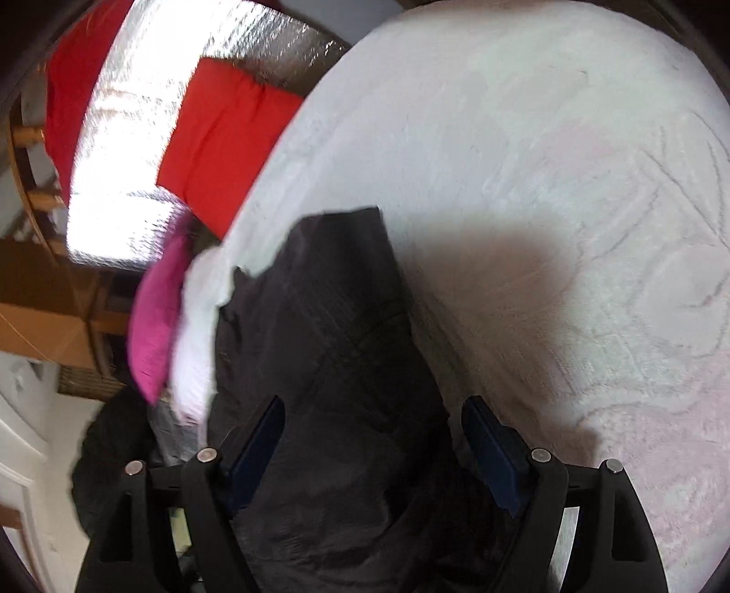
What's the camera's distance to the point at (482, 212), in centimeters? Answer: 12.7 cm from the camera.
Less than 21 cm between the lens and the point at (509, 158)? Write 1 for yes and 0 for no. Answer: 1
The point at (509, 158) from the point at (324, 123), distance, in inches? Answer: approx 10.8 in
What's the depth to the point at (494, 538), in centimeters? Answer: 8.9 cm from the camera.
